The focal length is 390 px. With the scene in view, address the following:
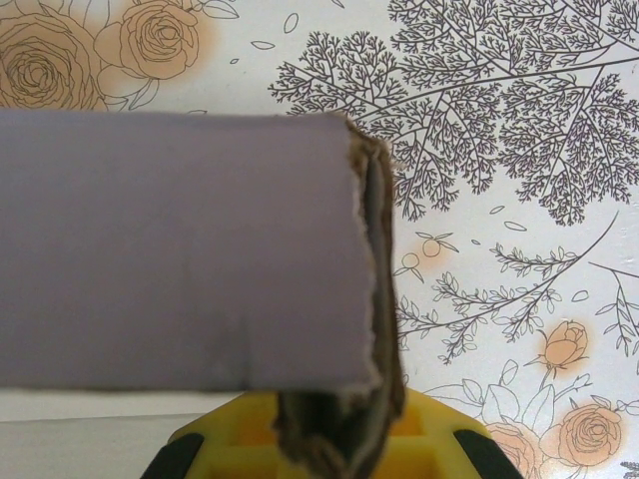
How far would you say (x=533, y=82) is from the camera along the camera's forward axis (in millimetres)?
142

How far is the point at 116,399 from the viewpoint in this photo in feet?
0.472

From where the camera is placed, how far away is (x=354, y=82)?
137 mm

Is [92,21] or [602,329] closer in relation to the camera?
[92,21]

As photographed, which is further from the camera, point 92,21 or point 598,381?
point 598,381

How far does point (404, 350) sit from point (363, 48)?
0.363 feet

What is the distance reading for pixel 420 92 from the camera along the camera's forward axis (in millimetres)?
139

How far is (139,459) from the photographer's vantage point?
147 millimetres

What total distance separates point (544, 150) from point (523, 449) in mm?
117

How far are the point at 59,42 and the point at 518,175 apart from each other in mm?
167

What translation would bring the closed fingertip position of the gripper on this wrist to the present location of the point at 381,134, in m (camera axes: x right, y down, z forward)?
(0.020, -0.073, 0.046)

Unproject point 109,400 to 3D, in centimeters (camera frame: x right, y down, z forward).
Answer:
(-8.0, 6.0, 14.4)

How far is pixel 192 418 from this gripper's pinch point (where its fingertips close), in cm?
8.1

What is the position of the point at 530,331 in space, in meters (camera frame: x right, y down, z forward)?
(0.081, 0.036, 0.150)

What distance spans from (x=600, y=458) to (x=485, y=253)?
99 mm

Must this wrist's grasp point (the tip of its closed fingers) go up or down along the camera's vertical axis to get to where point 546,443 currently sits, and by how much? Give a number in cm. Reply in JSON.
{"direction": "down", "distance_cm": 4.6}

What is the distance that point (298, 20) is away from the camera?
5.27 inches

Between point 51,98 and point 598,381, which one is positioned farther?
point 598,381

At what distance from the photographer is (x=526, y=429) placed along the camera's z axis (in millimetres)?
153

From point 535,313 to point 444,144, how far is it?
0.243 ft

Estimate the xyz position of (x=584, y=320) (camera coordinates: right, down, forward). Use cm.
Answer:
(10.3, 3.2, 15.1)

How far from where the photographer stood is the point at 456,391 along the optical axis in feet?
0.490

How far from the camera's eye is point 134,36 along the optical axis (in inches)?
5.13

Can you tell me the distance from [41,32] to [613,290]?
0.227 meters

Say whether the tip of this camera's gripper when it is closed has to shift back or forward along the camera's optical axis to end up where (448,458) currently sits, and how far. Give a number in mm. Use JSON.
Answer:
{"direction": "back", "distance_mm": 37}
